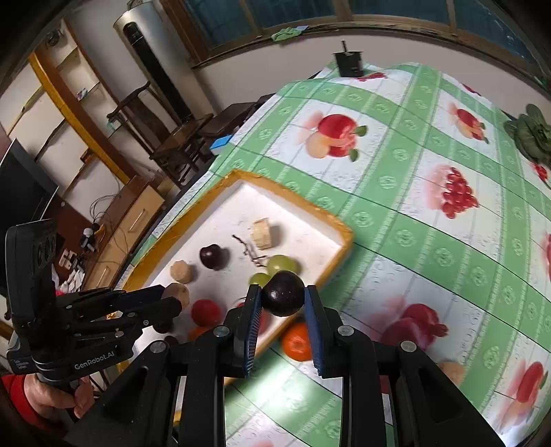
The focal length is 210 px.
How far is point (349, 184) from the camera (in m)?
0.25
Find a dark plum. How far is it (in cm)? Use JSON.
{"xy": [283, 299], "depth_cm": 11.4}
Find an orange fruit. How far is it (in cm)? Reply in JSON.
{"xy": [298, 340], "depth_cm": 15.4}
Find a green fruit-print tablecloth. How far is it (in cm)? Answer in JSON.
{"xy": [430, 241], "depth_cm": 18.3}
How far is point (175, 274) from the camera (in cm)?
23.6
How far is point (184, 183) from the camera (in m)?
1.72
